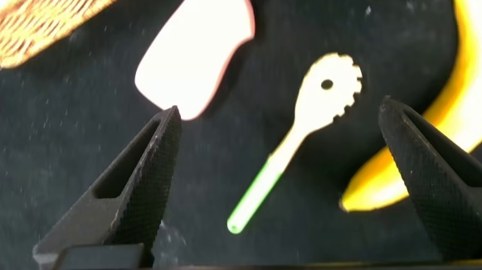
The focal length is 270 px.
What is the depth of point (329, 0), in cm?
18.6
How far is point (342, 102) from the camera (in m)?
0.201
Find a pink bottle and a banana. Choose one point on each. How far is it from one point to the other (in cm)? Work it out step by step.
Pink bottle: at (209, 26), depth ≈ 17.7 cm
Banana: at (469, 108), depth ≈ 17.0 cm
Difference in the image plane ≈ 17.6 cm
Depth difference = 17.7 - 17.0 = 0.7 cm
Distance = √(difference in the image plane² + depth difference²) = √(17.6² + 0.7²) = 17.6 cm
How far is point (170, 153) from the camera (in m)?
0.107
